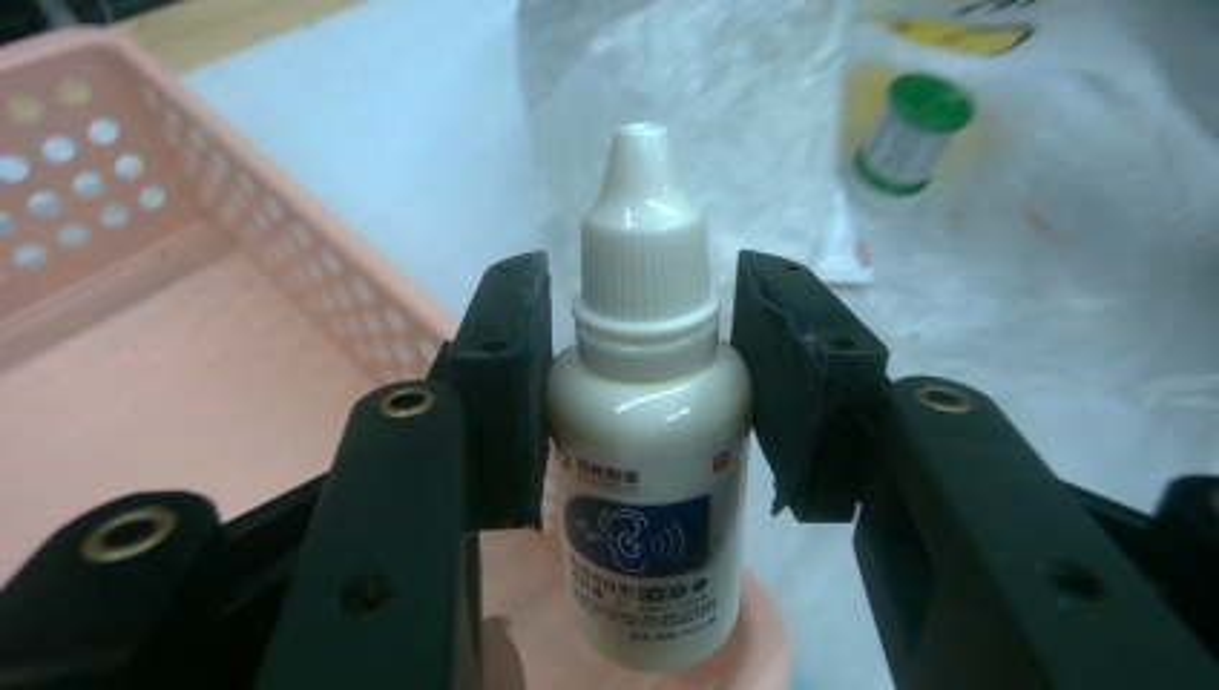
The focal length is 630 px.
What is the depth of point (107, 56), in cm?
21.0
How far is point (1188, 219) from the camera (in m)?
0.325
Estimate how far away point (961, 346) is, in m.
0.271
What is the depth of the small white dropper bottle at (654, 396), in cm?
8.6
